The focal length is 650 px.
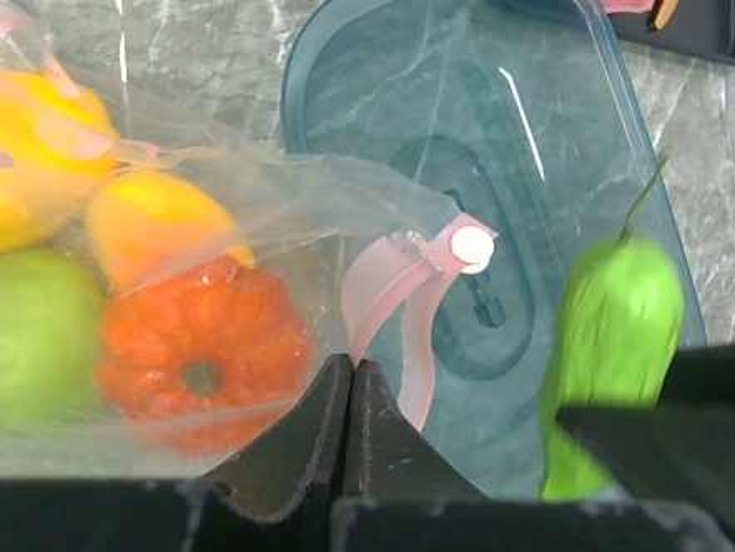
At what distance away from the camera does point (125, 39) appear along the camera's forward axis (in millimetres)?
361

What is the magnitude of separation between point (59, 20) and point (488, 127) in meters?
0.28

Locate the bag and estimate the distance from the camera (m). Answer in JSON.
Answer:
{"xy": [187, 202], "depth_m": 0.281}

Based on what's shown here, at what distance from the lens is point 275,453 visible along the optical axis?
3.51 inches

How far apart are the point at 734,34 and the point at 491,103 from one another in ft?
1.01

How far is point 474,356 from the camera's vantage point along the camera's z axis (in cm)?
47.0

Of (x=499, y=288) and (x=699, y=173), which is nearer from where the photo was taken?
(x=499, y=288)

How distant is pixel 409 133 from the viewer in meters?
0.45

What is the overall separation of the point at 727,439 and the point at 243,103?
0.31 meters

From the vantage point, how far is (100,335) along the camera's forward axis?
0.26 m

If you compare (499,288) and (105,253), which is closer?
(105,253)

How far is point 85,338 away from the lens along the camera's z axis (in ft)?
0.86

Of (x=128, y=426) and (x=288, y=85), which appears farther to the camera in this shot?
(x=288, y=85)

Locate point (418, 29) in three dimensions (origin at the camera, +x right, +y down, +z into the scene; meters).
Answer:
(0.035, -0.169, 0.451)

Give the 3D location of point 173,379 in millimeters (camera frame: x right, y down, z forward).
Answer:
(-78, 42, 263)

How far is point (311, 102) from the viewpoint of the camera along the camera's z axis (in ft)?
1.35

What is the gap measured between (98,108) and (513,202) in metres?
0.29

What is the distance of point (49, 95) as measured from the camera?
298 millimetres
